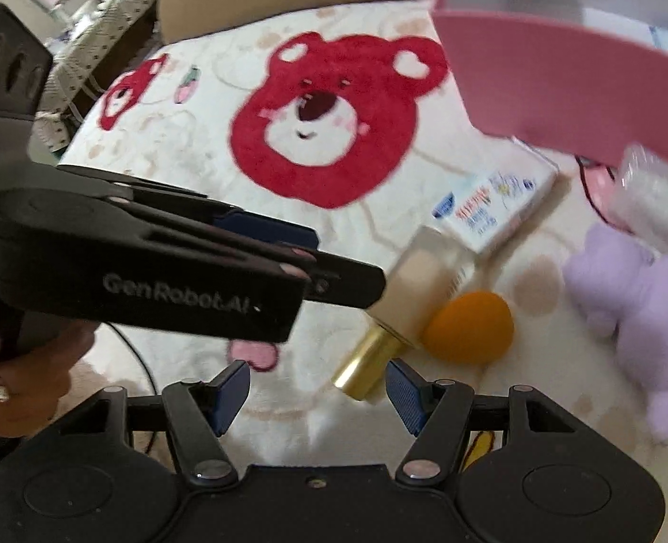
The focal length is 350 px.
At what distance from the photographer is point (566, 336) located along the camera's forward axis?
16.7 centimetres

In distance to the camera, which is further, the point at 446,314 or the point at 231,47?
the point at 231,47

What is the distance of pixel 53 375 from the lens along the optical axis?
0.10 metres

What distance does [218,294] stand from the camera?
0.08 m

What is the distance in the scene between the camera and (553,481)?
0.155ft

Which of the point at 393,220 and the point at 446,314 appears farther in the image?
the point at 393,220

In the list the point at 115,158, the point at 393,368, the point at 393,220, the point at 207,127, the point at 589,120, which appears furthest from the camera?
the point at 115,158

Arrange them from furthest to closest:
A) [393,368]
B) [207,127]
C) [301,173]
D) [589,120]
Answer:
[207,127]
[301,173]
[589,120]
[393,368]

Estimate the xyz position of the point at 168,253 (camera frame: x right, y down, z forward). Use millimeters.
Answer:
(-34, -4, 68)

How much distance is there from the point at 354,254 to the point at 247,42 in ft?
1.33

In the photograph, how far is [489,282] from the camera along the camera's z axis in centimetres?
20.1

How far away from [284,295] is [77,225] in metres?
0.05

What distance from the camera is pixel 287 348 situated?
9.51 inches

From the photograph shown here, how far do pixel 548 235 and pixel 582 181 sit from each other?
0.159 feet

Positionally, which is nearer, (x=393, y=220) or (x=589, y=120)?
(x=589, y=120)

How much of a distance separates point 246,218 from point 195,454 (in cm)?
12.2

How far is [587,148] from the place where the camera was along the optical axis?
177 millimetres

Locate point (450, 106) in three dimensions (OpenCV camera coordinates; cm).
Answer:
(9.4, -13.2, 25.3)

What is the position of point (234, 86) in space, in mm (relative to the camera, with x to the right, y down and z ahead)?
(-124, -240, 403)

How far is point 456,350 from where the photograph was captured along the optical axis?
0.18 meters

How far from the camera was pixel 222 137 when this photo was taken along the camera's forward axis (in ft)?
1.22

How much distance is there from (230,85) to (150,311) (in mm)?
433

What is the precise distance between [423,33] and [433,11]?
17.4 centimetres
